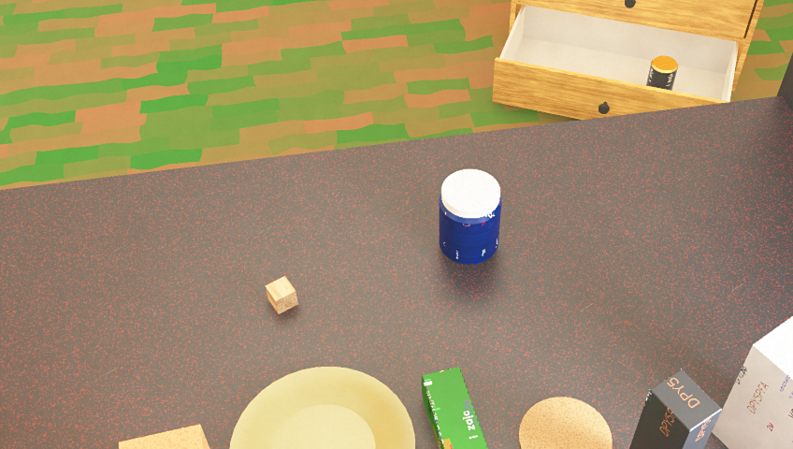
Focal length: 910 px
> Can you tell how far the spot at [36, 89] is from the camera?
Approx. 2.466 m.
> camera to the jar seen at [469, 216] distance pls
Approx. 1.053 m.
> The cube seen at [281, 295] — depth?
Approx. 1.068 m.
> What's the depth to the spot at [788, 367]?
Approx. 0.820 m.
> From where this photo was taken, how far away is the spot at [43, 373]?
Approx. 1.038 m.
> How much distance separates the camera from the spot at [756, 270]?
Approx. 1.103 m.
